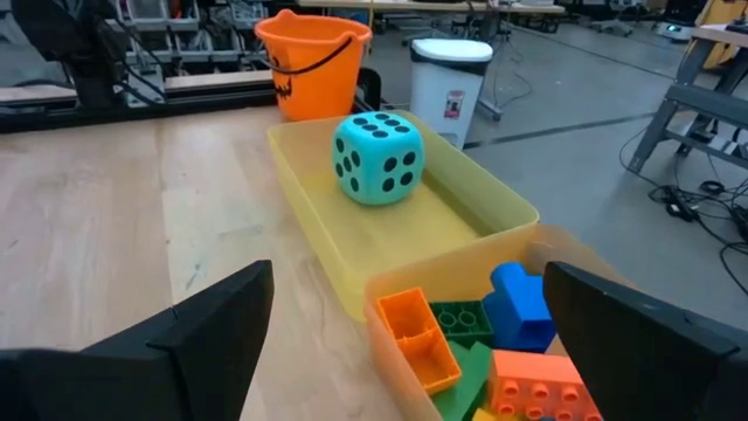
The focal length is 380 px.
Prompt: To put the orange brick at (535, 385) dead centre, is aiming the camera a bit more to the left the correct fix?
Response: No.

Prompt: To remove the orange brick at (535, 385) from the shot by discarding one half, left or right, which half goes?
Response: Right.

